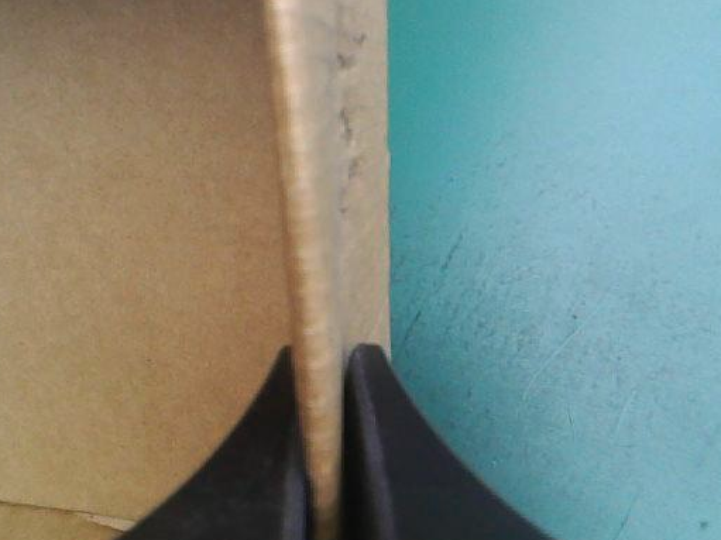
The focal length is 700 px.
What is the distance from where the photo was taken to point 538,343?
41.2cm

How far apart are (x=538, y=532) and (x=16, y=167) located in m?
0.166

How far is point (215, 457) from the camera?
8.5 cm

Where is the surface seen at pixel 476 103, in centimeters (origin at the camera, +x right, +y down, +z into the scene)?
(7.7, -11.2, 46.4)

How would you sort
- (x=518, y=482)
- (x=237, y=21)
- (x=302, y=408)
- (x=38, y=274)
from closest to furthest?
(x=302, y=408)
(x=237, y=21)
(x=38, y=274)
(x=518, y=482)

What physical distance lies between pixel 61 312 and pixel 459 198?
0.975 feet

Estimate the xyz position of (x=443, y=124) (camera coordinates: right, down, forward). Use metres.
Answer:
(0.056, -0.097, 0.464)

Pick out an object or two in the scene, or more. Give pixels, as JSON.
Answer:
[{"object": "wall", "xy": [318, 119]}]

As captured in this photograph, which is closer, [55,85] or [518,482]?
[55,85]

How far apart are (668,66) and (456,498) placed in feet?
1.435

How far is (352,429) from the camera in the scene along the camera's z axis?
3.85 inches

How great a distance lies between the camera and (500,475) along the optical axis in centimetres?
39.6

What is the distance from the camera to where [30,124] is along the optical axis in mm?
180

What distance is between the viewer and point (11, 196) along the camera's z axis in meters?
0.187

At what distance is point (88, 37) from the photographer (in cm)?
17.1

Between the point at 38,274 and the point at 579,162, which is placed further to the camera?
the point at 579,162

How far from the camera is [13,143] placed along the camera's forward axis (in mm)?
182

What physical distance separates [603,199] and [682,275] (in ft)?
0.200
